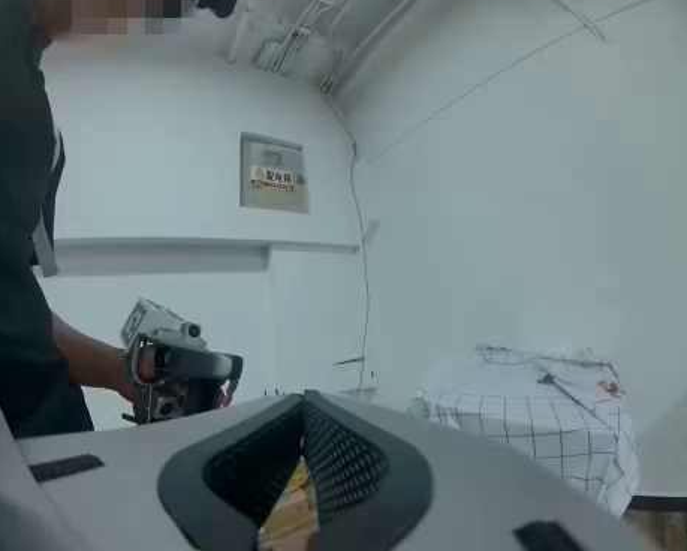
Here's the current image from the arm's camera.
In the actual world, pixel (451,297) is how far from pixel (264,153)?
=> 1.50 m
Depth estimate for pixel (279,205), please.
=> 1.39 m
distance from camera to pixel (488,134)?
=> 1.03 m
